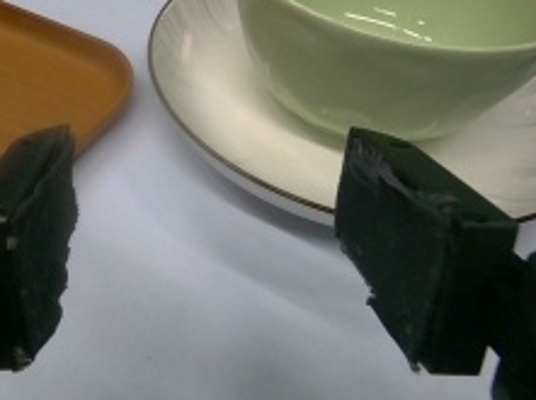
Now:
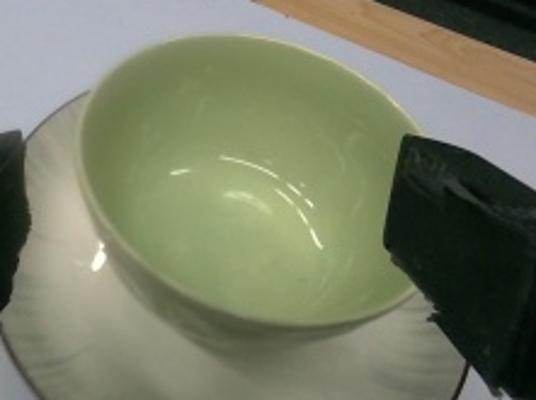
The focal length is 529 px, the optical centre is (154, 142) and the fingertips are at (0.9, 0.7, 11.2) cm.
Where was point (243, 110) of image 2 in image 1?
out of view
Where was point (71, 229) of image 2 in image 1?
[216, 81]
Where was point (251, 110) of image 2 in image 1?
out of view
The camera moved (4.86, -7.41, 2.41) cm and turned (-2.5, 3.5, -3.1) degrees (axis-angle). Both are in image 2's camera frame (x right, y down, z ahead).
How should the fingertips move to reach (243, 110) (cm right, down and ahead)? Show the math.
Same point in image 1: out of view, so can't triangulate
Estimated depth ~ 22.3 cm
Right of the camera = (x - centre x) * depth / focal length = (243 - 154) * 22.3 / 529 = 3.8 cm
Down from the camera = (y - centre y) * depth / focal length = (110 - 142) * 22.3 / 529 = -1.3 cm
Offset = (right, down, depth) - fingertips = (3.8, -1.3, 22.3) - (0.9, 0.7, 11.2) = (2.9, -2.0, 11.1) cm
Is that point where the fingertips would close? no
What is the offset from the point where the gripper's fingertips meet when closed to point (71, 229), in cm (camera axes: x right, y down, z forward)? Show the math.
Same point in image 1: (216, 81)
Lens distortion: small
With the camera's turn undone = (216, 81) rotated by (2.5, -3.5, 3.1) degrees = (188, 60)
Shift in y = 60 - 229 = -169 px
Pixels from centre = 60 - 142 = -82 px
Depth = (focal length * move down - pixels from centre * move ahead) / shift = (529 * (-7.41) - (-82) * 2.41) / (-169) = (-3919.89 - (-197.62)) / (-169) = -3722.27 / (-169) = 22.0 cm
Right of the camera = (x - centre x) * depth / focal length = (71 - 154) * 22.0 / 529 = -3.5 cm
Down from the camera = (y - centre y) * depth / focal length = (229 - 142) * 22.0 / 529 = 3.6 cm
Offset = (right, down, depth) - fingertips = (-3.5, 3.6, 22.0) - (0.9, 0.7, 11.2) = (-4.4, 2.9, 10.8) cm
Is that point where the fingertips would close? no
